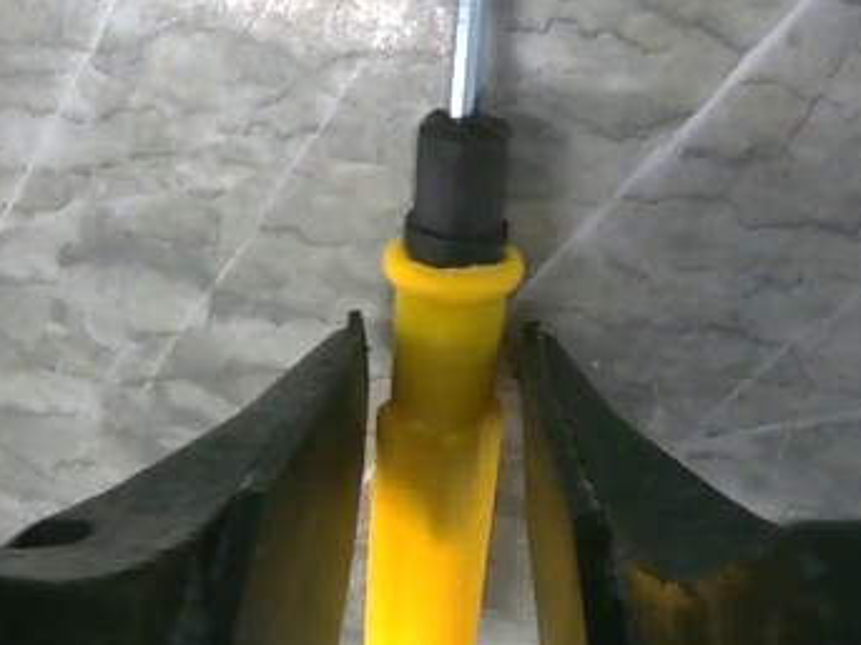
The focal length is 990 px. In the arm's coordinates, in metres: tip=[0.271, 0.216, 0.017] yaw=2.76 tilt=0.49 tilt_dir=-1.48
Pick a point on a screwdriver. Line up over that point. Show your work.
Screwdriver: at (438, 493)
Spot straight below the gripper: (440, 355)
Gap right in the picture ≈ 0.003 m
Gap up in the picture ≈ -0.016 m
Picture right, in the arm's axes = (cos(yaw), sin(yaw)) = (cos(2.76), sin(2.76)) = (-0.928, 0.372)
Picture up, in the arm's axes = (-sin(yaw), cos(yaw)) = (-0.372, -0.928)
Move = gap right × picture right + gap up × picture up = 0.003 × (-0.928, 0.372) + (-0.016) × (-0.372, -0.928) = (0.003, 0.016) m
Target = tip + move = (0.271, 0.216) + (0.003, 0.016) = (0.274, 0.232) m
Distance to move = √(0.003² + 0.016²) = 0.016 m
Lined up already (within 0.02 m)? 0.016 < 0.02, so yes
